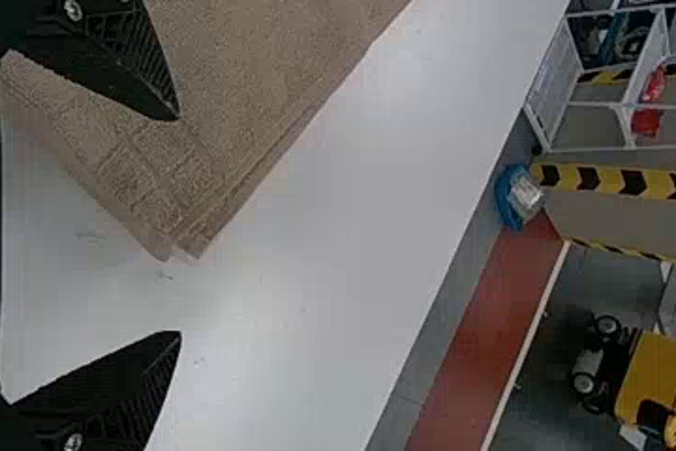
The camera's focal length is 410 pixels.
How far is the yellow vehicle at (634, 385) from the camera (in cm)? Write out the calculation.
Actual size ≈ 72.7 cm
Edge pixels: (624, 424), (649, 333)
Size in pixels = √((649 - 624)² + (424 - 333)²) = 94 px
Distance from the camera = focal length × actual size / size in pixels = 410 × 72.7 / 94 = 317.1 cm
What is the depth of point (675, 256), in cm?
219.1
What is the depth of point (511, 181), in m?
2.001
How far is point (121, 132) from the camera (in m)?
0.220
